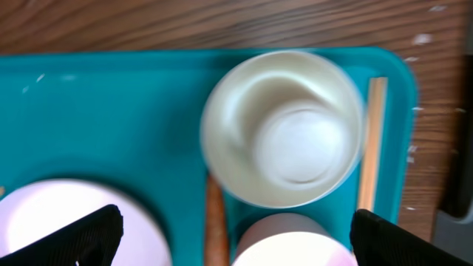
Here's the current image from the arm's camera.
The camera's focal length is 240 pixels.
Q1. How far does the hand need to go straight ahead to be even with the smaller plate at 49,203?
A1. 10.9cm

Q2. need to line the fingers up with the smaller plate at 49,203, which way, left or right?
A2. Left

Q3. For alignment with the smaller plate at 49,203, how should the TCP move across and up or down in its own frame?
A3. Left by 18.4cm, down by 9.3cm

